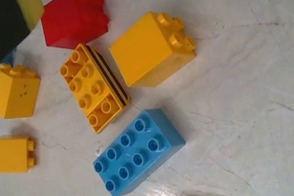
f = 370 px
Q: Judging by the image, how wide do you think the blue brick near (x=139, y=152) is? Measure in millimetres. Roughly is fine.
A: 33 millimetres
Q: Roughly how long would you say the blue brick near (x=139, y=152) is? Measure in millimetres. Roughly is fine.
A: 67 millimetres
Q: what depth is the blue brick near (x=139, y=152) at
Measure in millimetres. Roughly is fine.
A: 241 millimetres
